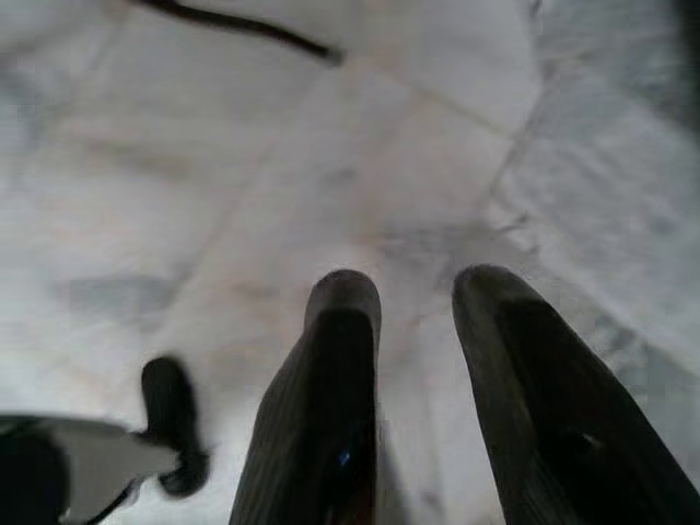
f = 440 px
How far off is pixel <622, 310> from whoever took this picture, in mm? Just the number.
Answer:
644
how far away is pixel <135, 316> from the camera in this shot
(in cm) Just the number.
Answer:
65.6
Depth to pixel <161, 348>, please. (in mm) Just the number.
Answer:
652
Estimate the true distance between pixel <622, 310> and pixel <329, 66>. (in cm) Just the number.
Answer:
57.1
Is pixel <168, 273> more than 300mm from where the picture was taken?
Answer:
Yes
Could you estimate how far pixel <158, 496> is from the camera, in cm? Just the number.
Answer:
63.9
